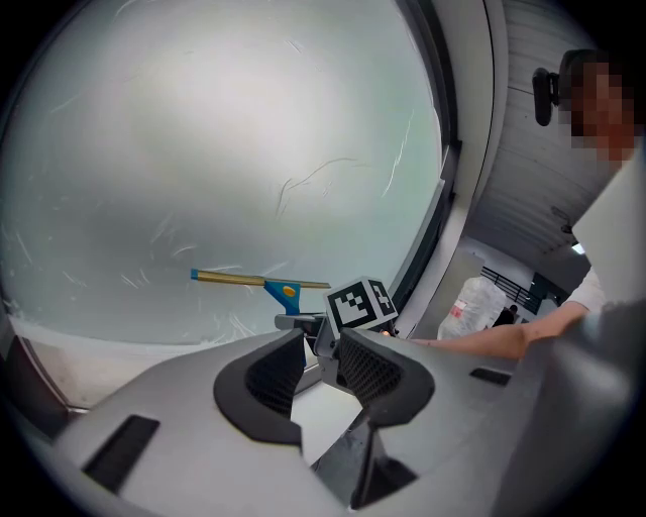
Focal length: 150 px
Prompt: Work out which of the spot at pixel column 383, row 236 and the squeegee at pixel column 264, row 280 is closer to the camera. Use a full sentence.
Response: In the comparison between the spot at pixel column 383, row 236 and the squeegee at pixel column 264, row 280, the closer to the camera is the squeegee at pixel column 264, row 280.

Prompt: Work out which of the spot at pixel column 383, row 247 and the spot at pixel column 264, row 268 is closer to the camera. Use a full sentence.
Response: In the comparison between the spot at pixel column 383, row 247 and the spot at pixel column 264, row 268, the closer to the camera is the spot at pixel column 264, row 268.

Prompt: Work out which of the spot at pixel column 434, row 290 and the spot at pixel column 318, row 215 is closer to the camera. Use a full sentence.
Response: In the comparison between the spot at pixel column 434, row 290 and the spot at pixel column 318, row 215, the closer to the camera is the spot at pixel column 318, row 215.

